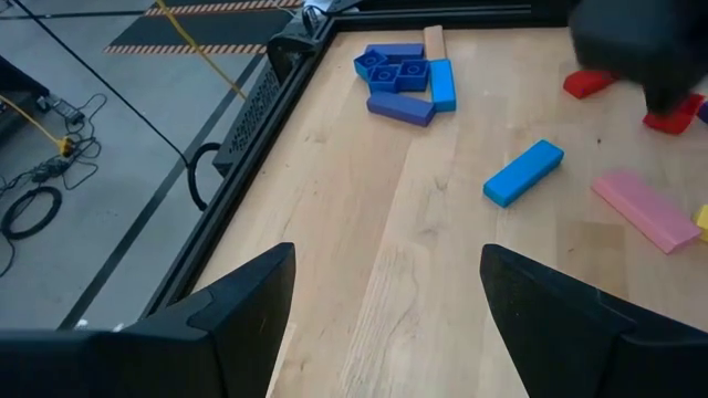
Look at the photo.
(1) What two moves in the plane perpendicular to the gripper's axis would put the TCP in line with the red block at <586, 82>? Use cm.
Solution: right 22.3 and up 4.7
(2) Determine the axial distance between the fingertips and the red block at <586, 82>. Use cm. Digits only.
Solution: 28.6
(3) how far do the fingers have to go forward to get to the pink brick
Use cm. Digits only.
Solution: 14.5
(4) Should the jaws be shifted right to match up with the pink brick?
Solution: yes
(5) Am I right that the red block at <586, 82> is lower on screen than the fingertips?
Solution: no
